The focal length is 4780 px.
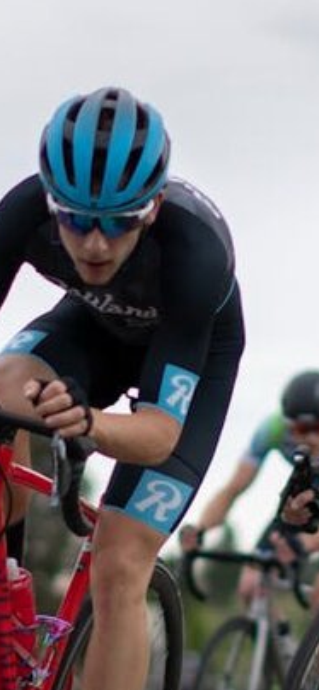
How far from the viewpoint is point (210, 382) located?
46.4 ft

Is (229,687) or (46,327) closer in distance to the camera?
(46,327)

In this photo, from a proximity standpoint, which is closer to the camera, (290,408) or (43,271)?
(43,271)

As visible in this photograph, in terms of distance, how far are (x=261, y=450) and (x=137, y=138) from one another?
15.7 metres

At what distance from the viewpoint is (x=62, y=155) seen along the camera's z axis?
12.5 meters

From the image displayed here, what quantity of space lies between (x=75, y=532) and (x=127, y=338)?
3.20 feet

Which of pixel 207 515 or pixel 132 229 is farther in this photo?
pixel 207 515

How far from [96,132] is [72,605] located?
210 cm

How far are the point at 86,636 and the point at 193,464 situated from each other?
2.21ft

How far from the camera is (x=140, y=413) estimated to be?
12742mm

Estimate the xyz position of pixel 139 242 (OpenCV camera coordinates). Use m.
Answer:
(-0.06, -0.28, 13.11)

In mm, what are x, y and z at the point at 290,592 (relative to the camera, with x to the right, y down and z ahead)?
(779, 1467, 28359)

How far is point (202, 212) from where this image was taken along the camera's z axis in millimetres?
13461

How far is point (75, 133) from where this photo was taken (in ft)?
41.0

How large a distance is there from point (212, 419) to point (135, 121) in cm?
162

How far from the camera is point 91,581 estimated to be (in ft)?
43.7

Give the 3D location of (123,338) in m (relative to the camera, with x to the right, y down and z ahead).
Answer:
(-0.10, -0.02, 13.88)

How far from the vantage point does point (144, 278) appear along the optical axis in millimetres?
13156

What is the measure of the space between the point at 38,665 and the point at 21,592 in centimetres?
29

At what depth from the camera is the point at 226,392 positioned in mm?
14234

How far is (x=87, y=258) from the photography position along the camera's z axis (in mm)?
12547
